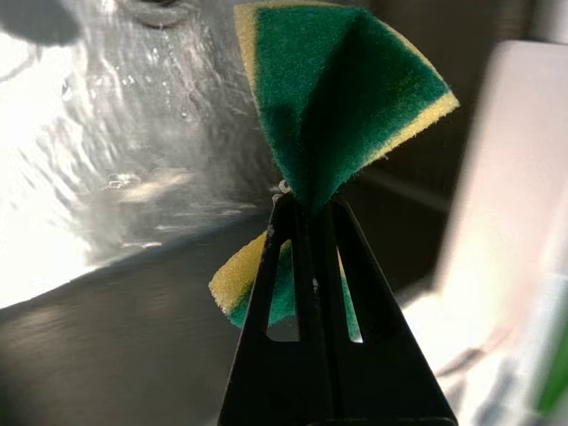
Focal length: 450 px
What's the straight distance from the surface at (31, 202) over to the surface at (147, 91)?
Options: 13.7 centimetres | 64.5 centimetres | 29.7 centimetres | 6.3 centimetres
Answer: 13.7 centimetres
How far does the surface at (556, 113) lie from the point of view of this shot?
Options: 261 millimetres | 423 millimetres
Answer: 423 millimetres
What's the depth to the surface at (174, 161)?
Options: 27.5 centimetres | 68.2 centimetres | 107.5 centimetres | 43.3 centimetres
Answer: 43.3 centimetres
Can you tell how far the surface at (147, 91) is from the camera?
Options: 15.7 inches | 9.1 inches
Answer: 15.7 inches
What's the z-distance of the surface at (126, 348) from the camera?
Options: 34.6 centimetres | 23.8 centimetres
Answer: 34.6 centimetres
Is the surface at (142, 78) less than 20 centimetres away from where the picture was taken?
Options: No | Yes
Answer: No
